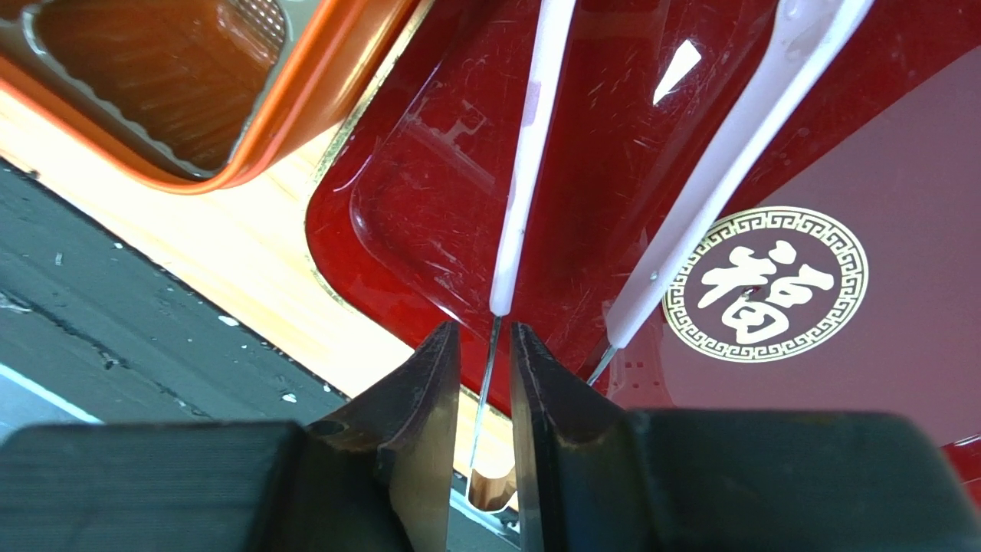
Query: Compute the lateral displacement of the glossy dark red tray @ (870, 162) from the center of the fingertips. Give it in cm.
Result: 9.7 centimetres to the right
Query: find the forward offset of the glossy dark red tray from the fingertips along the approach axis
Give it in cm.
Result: 1.8 centimetres
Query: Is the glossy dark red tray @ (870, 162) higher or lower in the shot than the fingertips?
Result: higher
